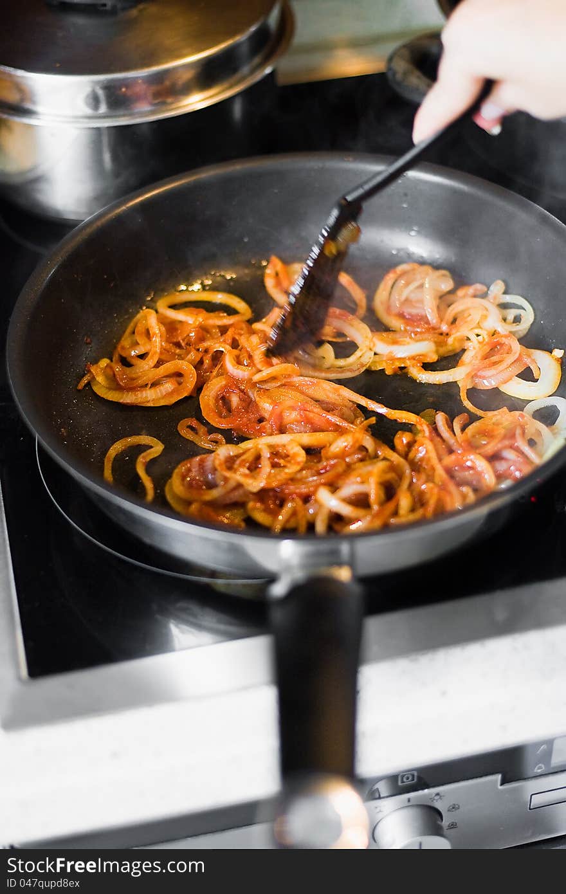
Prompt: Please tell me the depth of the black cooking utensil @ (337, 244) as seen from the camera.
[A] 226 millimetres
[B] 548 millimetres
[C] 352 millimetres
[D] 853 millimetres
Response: D

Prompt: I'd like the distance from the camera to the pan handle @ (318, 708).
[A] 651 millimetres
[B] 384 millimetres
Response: A

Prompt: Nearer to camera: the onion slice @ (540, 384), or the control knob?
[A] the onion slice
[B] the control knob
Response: B

